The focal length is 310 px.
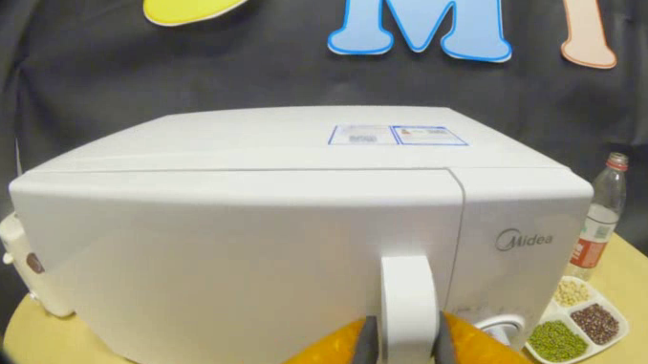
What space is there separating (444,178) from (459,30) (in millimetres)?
514

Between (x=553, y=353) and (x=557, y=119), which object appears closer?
(x=553, y=353)

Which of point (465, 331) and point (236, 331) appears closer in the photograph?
point (465, 331)

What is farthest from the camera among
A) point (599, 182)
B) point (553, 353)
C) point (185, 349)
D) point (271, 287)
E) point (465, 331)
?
point (599, 182)

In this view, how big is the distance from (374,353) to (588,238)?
402mm

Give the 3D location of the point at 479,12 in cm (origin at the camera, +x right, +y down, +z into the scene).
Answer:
(27.9, -38.3, 45.5)

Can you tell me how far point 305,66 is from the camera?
0.523 meters

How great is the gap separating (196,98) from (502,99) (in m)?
0.596

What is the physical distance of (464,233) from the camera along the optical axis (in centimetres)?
12.0

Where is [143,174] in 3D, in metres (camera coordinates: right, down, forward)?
(-0.101, -0.005, 0.147)

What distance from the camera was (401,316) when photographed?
0.340 ft

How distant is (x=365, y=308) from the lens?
13.7cm

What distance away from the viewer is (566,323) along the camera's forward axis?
0.849 ft

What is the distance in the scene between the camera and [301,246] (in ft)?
0.415

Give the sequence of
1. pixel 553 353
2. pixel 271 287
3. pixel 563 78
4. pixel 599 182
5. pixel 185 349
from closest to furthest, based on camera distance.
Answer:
pixel 271 287
pixel 185 349
pixel 553 353
pixel 599 182
pixel 563 78

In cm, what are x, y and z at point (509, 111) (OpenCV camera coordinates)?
(36.0, -16.4, 50.8)

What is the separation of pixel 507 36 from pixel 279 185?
0.601 m

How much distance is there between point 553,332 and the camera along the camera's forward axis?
0.829 feet

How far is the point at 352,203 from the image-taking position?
117mm

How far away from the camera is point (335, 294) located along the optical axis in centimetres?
13.6

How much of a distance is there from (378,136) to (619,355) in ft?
1.417

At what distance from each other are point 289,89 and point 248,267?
46.7cm

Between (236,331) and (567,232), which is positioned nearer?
(567,232)
